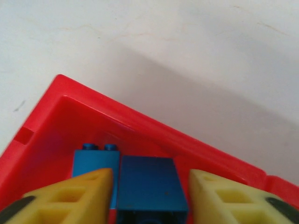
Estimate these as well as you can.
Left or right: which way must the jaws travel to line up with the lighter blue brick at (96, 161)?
Left.

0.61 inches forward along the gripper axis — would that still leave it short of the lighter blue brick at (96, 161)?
Yes.

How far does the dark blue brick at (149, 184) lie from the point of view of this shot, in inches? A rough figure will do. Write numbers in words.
Three inches.

